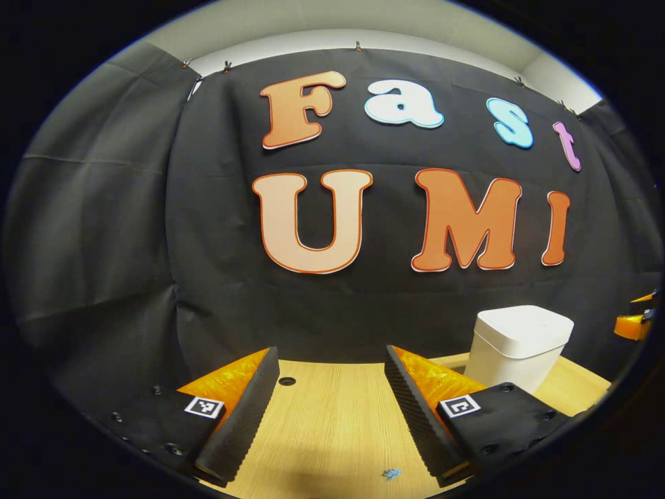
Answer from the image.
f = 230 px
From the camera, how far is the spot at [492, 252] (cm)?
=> 53.3
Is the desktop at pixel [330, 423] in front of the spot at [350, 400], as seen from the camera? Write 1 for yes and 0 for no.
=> 1
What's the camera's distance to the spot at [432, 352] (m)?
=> 0.636
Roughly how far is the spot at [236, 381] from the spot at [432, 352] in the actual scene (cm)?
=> 74.8
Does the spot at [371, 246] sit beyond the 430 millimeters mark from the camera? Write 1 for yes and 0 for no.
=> 1
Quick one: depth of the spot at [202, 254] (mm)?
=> 557
